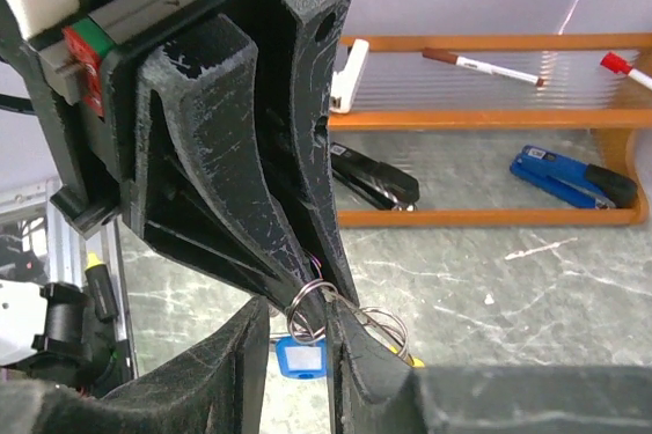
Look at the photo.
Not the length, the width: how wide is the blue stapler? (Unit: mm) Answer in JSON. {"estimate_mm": 57}
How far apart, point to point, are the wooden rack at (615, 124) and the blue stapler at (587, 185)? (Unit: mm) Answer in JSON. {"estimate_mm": 118}
